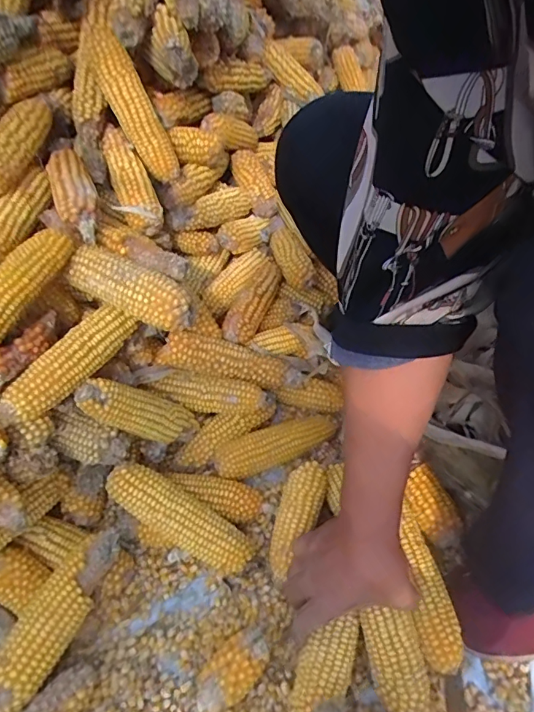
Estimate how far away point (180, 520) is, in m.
0.488
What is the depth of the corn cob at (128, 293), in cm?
49.0
